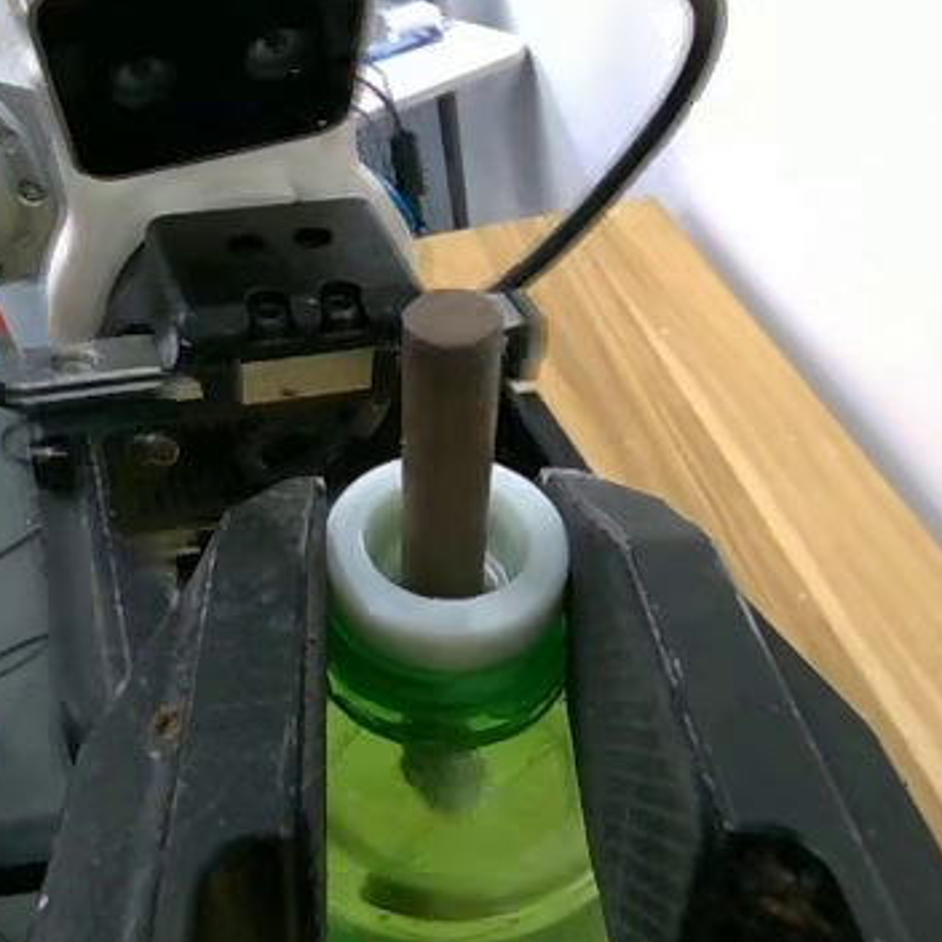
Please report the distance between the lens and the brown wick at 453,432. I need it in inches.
Maybe 3.1in.
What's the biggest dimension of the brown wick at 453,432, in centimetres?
I'd say 2.5cm.
